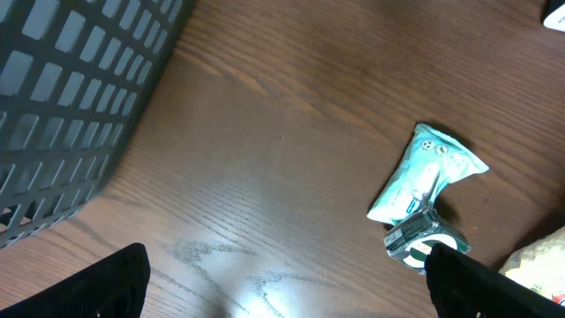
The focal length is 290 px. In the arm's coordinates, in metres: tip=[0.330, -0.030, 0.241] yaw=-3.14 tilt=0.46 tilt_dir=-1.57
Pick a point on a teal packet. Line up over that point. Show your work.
Teal packet: at (438, 162)
Where the gripper would land: (283, 189)
Offset right in the picture ≈ 0.168 m
Offset up in the picture ≈ 0.034 m
Picture right, in the arm's axes = (cos(yaw), sin(yaw)) = (cos(-3.14), sin(-3.14)) = (-1.000, -0.002)
Picture up, in the arm's axes = (-sin(yaw), cos(yaw)) = (0.002, -1.000)
Move = offset right × picture right + offset up × picture up = 0.168 × (-1.000, -0.002) + 0.034 × (0.002, -1.000) = (-0.168, -0.034) m
New position = tip + move = (0.330, -0.030) + (-0.168, -0.034) = (0.162, -0.064) m
Distance to move = √((-0.168)² + (-0.034)²) = 0.171 m
Already lined up (within 0.02 m)? 0.171 ≥ 0.02, so no
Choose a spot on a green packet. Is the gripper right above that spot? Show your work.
Green packet: at (425, 230)
Where the gripper would land: (283, 189)
Offset right in the picture ≈ 0.144 m
Offset up in the picture ≈ -0.035 m
Picture right, in the arm's axes = (cos(yaw), sin(yaw)) = (cos(-3.14), sin(-3.14)) = (-1.000, -0.002)
Picture up, in the arm's axes = (-sin(yaw), cos(yaw)) = (0.002, -1.000)
Move = offset right × picture right + offset up × picture up = 0.144 × (-1.000, -0.002) + (-0.035) × (0.002, -1.000) = (-0.144, 0.035) m
New position = tip + move = (0.330, -0.030) + (-0.144, 0.035) = (0.186, 0.005) m
Distance to move = √((-0.144)² + 0.035²) = 0.148 m
Lined up (within 0.02 m)? 0.148 ≥ 0.02, so no
